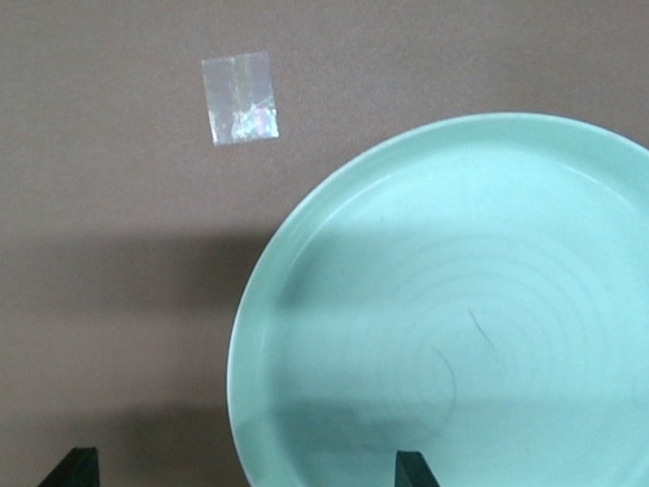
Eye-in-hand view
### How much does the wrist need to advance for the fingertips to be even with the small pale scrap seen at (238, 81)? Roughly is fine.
The axial distance from the jaws to the small pale scrap seen at (238, 81) is 2 centimetres.

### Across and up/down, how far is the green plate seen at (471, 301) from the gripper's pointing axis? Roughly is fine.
To center the green plate seen at (471, 301) on the tool axis, the gripper moves 8 centimetres right and 5 centimetres up.

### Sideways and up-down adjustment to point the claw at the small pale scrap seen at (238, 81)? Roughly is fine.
Relative to where the gripper currently aims, the small pale scrap seen at (238, 81) lies 0 centimetres left and 13 centimetres up.

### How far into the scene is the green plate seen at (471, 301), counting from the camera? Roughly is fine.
The distance from the camera to the green plate seen at (471, 301) comes out to 18 centimetres.

